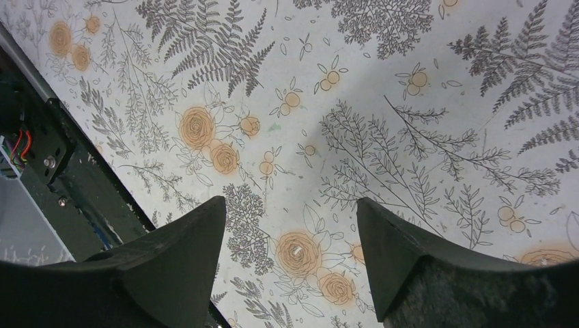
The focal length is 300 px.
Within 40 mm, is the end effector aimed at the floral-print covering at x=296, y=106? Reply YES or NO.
YES
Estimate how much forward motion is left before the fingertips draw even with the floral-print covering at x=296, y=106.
10.8 cm along the approach axis.
